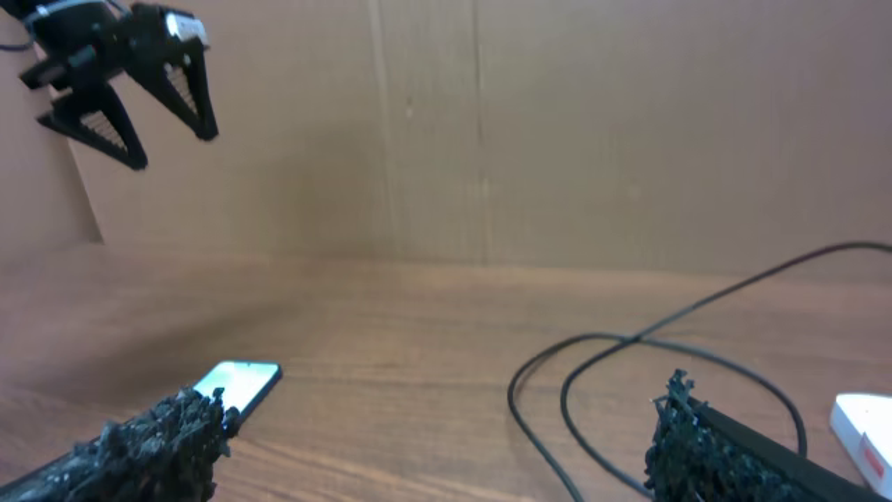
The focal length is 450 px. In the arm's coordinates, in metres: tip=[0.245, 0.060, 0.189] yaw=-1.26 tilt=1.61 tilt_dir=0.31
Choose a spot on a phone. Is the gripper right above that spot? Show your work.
Phone: at (245, 378)
Where the gripper would land: below the image
Gap right in the image: about -0.210 m
Gap up in the image: about 0.282 m
Image right, in the arm's axes = (cos(yaw), sin(yaw)) = (cos(-1.26), sin(-1.26)) = (0.306, -0.952)
Image up, in the arm's axes = (-sin(yaw), cos(yaw)) = (0.952, 0.306)
Move = gap right * image right + gap up * image up = -0.210 * (0.306, -0.952) + 0.282 * (0.952, 0.306) = (0.204, 0.286) m
Goal = tip + move = (0.245, 0.060) + (0.204, 0.286) = (0.449, 0.346) m
Length of the move = sqrt(0.204^2 + 0.286^2) = 0.351 m
Lined up (within 0.02 m)? 0.351 >= 0.02, so no
